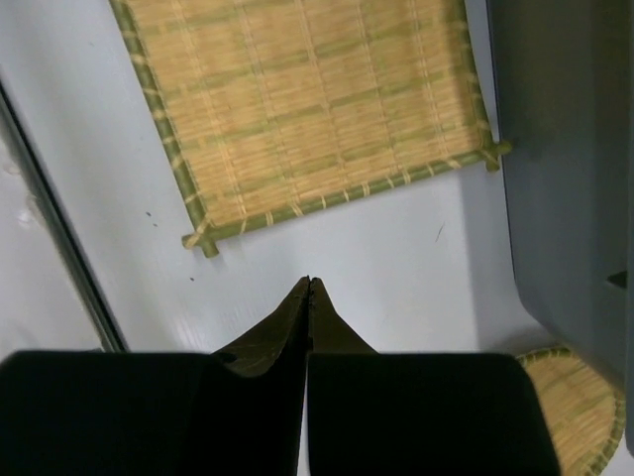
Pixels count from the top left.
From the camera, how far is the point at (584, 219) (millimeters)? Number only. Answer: 220
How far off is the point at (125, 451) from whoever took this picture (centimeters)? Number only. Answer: 3
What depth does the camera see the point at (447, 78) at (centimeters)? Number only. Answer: 26
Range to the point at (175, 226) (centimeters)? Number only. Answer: 26
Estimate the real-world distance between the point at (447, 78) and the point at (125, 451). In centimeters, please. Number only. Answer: 28
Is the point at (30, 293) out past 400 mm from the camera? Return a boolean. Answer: false
